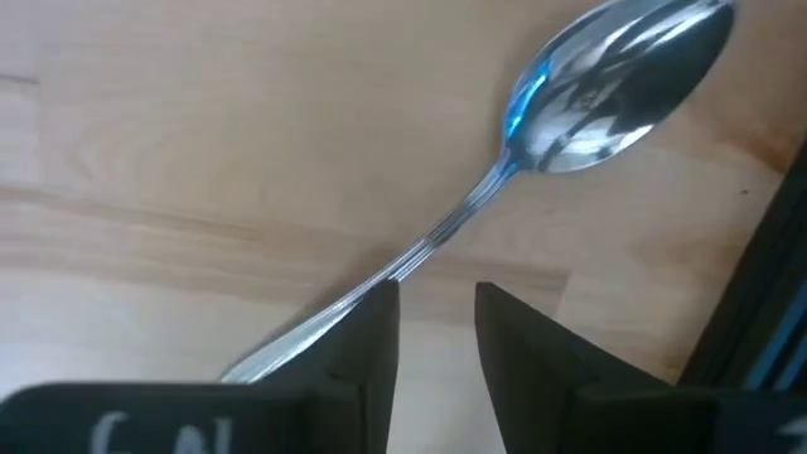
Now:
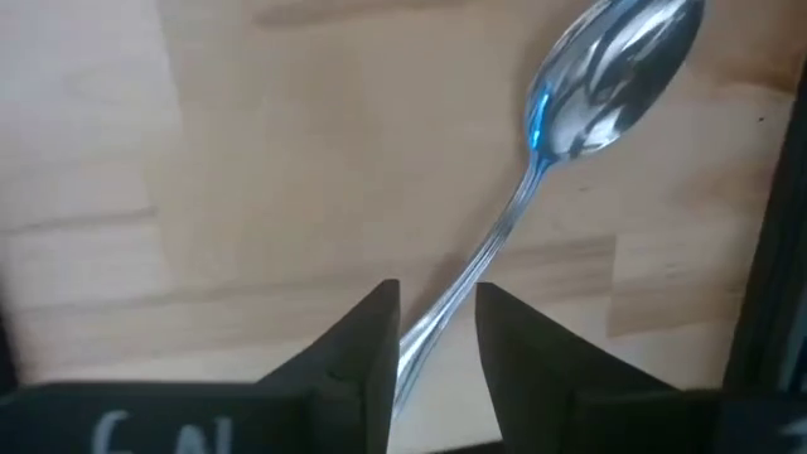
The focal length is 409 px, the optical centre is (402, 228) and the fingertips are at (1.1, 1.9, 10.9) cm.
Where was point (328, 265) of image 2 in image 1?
[238, 211]
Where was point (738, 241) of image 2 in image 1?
[689, 315]
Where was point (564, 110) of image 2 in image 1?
[555, 103]
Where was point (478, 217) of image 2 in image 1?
[424, 210]
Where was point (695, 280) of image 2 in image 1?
[636, 346]
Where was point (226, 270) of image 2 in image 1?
[115, 180]
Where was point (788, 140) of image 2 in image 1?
[766, 221]
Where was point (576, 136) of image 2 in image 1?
[556, 140]
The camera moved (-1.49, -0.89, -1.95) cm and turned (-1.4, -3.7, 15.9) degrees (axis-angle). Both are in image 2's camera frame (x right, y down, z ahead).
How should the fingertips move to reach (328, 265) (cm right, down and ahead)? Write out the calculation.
Match in image 1: (238, 211)
Lens distortion: small
Corrected for the turn = (238, 211) rotated by (1.4, 3.7, -15.9) degrees = (268, 243)
Shift in x = 268 − 328 = -60 px
Pixels from centre = 268 − 402 = -134 px
Depth = (focal length × move right − pixels from centre × move ahead) / shift = (409 × (-1.49) − (-134) × (-1.95)) / (-60) = (-609.41 − 261.3) / (-60) = -870.71 / (-60) = 14.5 cm
Right of the camera = (x − centre x) × depth / focal length = (328 − 402) × 14.5 / 409 = -2.6 cm
Down from the camera = (y − centre y) × depth / focal length = (265 − 228) × 14.5 / 409 = 1.3 cm
From the fingertips = (right, down, depth) − fingertips = (-2.6, 1.3, 14.5) − (1.1, 1.9, 10.9) = (-3.7, -0.6, 3.6) cm
Would closing now pinch that exact spot? no
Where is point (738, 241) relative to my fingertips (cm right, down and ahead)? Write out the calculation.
Match in image 1: (689, 315)
Lens distortion: small
Corrected for the turn = (689, 315) rotated by (1.4, 3.7, -15.9) degrees = (742, 219)
Shift in y = 219 − 241 = -22 px
Pixels from centre = 219 − 228 = -9 px
Depth = (focal length × move down − pixels from centre × move ahead) / shift = (409 × (-0.89) − (-9) × (-1.95)) / (-22) = (-364.01 − 17.55) / (-22) = -381.56 / (-22) = 17.3 cm
Right of the camera ≈ 14.4 cm
Down from the camera ≈ 0.6 cm
From the fingertips = (right, down, depth) − fingertips = (14.4, 0.6, 17.3) − (1.1, 1.9, 10.9) = (13.3, -1.3, 6.4) cm
Would closing now pinch that exact spot? no
